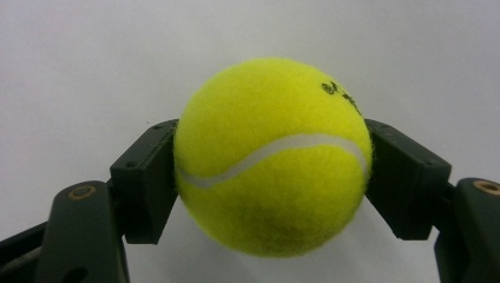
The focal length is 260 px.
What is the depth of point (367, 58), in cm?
12.8
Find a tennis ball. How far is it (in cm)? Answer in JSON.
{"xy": [272, 143], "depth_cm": 6.5}
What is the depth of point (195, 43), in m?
0.132
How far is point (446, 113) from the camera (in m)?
0.127
